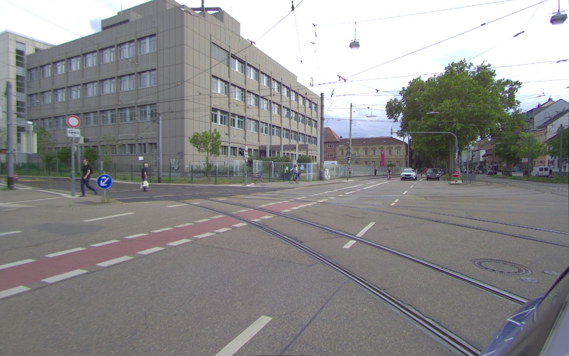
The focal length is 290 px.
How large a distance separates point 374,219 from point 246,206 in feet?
15.7

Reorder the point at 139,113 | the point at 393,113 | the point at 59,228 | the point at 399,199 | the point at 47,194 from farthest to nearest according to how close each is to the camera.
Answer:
the point at 393,113 > the point at 139,113 > the point at 47,194 > the point at 399,199 > the point at 59,228

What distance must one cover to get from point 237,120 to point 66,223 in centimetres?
4301

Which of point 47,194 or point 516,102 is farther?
point 516,102

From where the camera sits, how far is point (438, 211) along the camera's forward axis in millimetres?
10203

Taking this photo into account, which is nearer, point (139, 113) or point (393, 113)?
point (139, 113)

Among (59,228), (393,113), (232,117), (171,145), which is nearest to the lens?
(59,228)

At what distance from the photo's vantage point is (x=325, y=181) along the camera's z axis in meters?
31.0

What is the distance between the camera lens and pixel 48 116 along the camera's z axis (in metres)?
53.2

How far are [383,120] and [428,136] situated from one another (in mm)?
13605

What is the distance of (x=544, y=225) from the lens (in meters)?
7.81

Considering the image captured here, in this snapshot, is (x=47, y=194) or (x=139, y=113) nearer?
(x=47, y=194)

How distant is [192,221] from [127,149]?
4102 centimetres

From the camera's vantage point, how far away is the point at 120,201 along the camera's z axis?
40.2ft

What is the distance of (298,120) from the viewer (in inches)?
2847

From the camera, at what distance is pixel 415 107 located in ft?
191

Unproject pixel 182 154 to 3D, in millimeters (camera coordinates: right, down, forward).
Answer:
(-12982, -2510, 38741)

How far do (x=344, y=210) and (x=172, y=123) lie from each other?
34542 mm

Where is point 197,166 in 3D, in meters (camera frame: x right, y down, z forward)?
(-11.54, -1.13, 40.71)

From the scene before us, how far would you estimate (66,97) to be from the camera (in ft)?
165

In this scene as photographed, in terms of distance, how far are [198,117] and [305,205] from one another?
32.9m

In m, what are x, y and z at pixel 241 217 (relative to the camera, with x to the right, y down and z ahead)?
(-1.17, 1.23, 8.85)

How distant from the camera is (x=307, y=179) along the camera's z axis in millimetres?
31999
